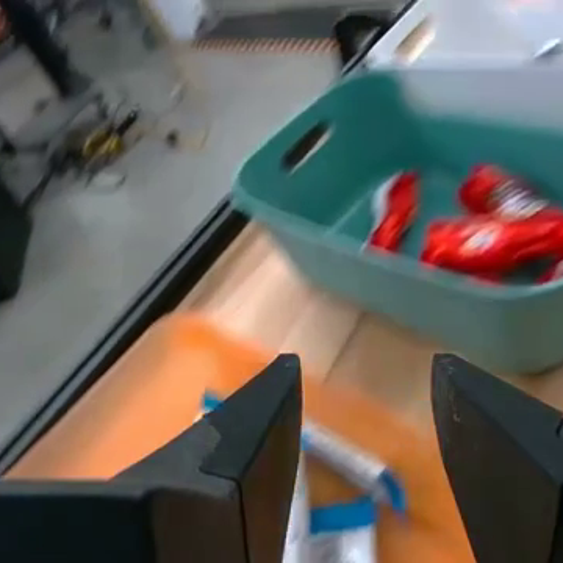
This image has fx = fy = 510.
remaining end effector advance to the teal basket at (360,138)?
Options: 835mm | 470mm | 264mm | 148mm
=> 264mm
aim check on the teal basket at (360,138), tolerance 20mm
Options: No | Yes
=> No
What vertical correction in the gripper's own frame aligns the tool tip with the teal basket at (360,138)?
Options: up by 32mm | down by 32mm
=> up by 32mm
